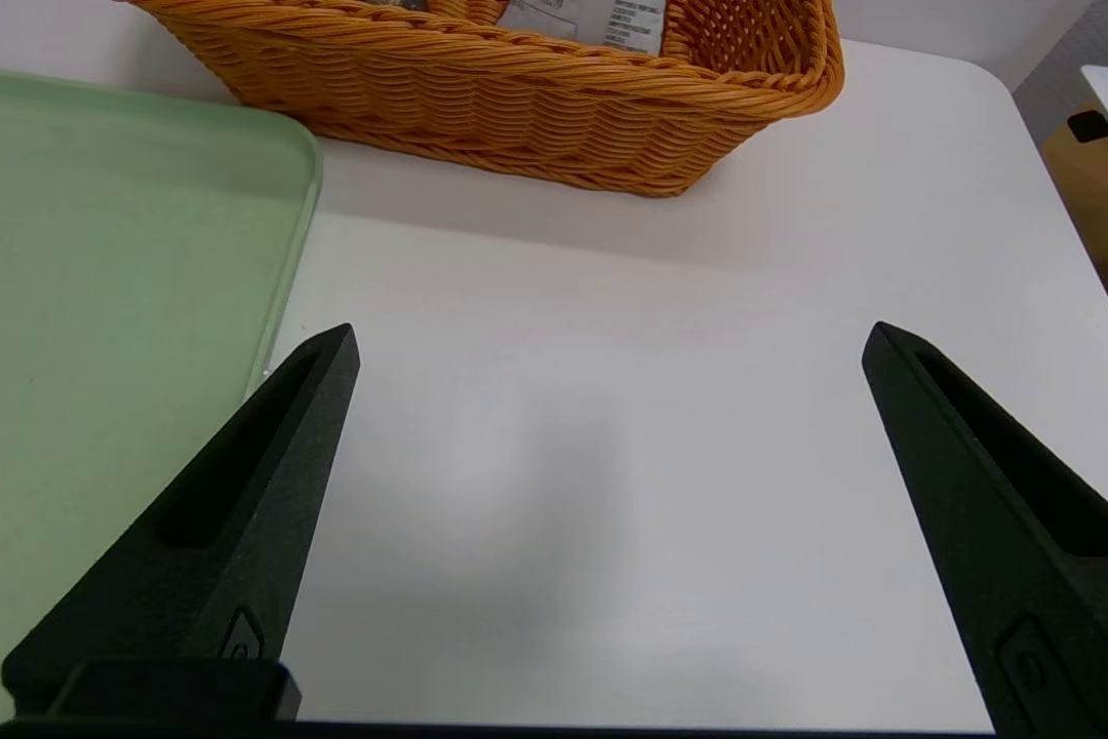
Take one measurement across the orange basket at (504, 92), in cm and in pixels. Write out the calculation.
Physical size ≈ 25.8 cm
Edge pixels: (239, 98), (835, 98)
Apparent size = 835 - 239 = 596 px
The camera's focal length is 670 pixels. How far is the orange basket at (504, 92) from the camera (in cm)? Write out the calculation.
Distance from the camera = focal length · physical size / apparent size = 670 · 25.8 / 596 = 29.0 cm
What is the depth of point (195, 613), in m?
0.07
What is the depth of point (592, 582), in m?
0.23
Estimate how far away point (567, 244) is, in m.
0.31
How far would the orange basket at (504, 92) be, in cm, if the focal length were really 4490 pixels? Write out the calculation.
Distance from the camera = focal length · physical size / apparent size = 4490 · 25.8 / 596 = 194.4 cm
